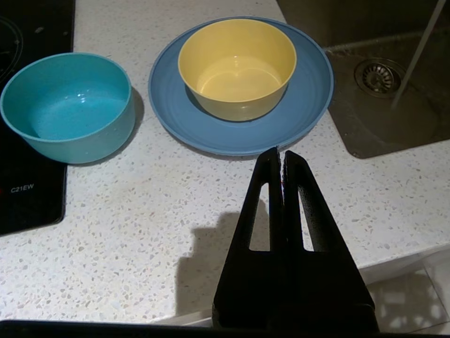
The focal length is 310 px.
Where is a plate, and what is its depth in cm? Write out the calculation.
Position in the image: (220, 136)
Endpoints: (148, 86), (333, 86)
Span in the image = 333 - 148 = 185 px
Physical span ≈ 20.3 cm
Distance from the camera = focal length · physical span / span in the image = 310 · 20.3 / 185 = 34.0 cm
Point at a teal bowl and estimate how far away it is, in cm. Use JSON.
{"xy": [65, 99], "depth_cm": 34.6}
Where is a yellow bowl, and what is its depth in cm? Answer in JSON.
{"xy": [236, 62], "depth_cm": 37.9}
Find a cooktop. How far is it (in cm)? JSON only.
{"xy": [7, 32], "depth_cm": 41.8}
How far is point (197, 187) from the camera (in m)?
0.315
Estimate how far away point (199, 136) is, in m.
0.333
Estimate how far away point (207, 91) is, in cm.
36.8
